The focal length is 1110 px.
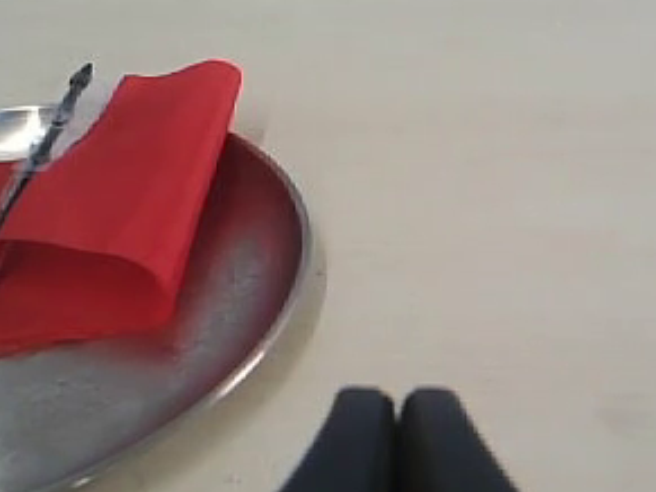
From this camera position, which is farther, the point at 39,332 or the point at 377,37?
the point at 377,37

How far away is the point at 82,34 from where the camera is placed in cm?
63.4

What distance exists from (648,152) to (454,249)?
10.9 cm

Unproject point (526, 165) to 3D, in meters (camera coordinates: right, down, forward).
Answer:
(0.086, -0.035, 0.478)

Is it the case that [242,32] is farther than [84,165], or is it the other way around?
[242,32]

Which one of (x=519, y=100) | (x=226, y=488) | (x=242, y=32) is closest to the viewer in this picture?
(x=226, y=488)

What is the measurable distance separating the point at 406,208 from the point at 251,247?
7.0 cm

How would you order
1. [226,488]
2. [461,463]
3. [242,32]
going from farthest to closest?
[242,32], [226,488], [461,463]

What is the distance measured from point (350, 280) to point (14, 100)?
9.46 inches

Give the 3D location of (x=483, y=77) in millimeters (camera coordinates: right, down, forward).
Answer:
(77, -84, 547)

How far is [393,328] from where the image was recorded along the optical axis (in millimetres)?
397

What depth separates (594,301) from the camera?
401mm

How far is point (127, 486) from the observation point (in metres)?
0.346

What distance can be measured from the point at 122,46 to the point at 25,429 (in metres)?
0.304

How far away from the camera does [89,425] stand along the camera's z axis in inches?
14.38

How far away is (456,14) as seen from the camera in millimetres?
611

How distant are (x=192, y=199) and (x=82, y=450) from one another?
4.20 inches

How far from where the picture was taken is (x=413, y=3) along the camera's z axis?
2.048ft

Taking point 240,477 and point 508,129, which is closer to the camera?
point 240,477

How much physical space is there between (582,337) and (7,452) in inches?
7.63

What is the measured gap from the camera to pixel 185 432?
1.175ft

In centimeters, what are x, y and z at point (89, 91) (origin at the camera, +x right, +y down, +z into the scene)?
(-11.5, -7.5, 53.8)

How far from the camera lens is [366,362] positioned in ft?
1.258
